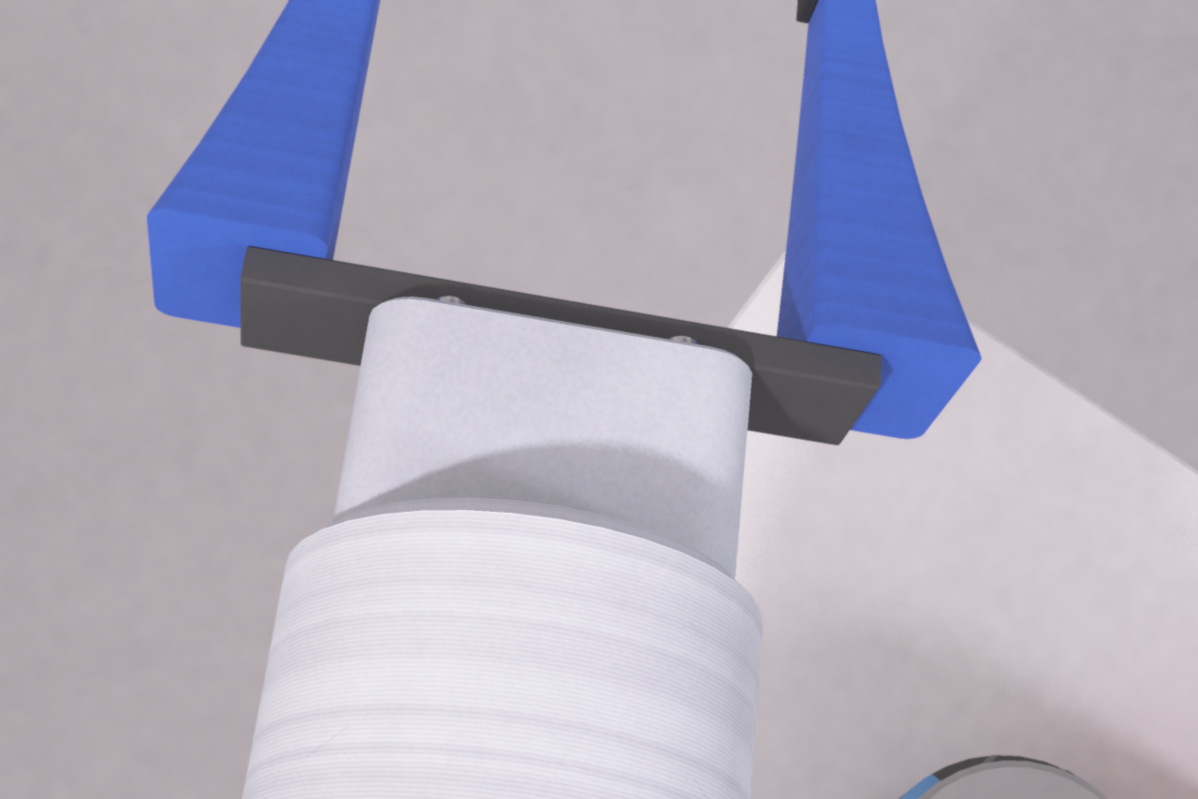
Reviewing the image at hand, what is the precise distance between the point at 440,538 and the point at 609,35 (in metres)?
1.47

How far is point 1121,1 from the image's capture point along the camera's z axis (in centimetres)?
166.7

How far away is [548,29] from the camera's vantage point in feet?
5.52

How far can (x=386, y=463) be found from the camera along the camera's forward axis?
27.0 cm

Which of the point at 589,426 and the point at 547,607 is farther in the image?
the point at 589,426

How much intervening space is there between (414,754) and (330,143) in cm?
9.8

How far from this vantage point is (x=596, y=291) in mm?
1617

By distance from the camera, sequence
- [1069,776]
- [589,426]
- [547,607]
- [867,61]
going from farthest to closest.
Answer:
[1069,776] > [867,61] > [589,426] > [547,607]

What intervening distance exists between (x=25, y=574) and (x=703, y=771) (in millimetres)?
1406

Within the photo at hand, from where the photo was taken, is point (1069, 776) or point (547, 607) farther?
point (1069, 776)

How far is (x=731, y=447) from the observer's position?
0.28 meters

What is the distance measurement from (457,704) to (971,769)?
1.139ft

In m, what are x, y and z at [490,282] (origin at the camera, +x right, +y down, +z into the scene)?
(-0.088, -0.096, 1.624)

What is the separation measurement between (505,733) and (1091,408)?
1.590ft

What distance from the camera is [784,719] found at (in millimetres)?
663

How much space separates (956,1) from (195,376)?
70.5 centimetres

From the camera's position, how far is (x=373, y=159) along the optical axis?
65.27 inches

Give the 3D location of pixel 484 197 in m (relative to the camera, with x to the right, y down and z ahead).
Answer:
(-0.095, -0.167, 1.644)

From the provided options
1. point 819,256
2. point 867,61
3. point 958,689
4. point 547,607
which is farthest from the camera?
point 958,689

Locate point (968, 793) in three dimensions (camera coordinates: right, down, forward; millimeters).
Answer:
(103, 110, 556)

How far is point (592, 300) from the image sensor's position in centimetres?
161.5

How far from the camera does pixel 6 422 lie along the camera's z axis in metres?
1.61

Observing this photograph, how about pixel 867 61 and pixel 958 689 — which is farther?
pixel 958 689
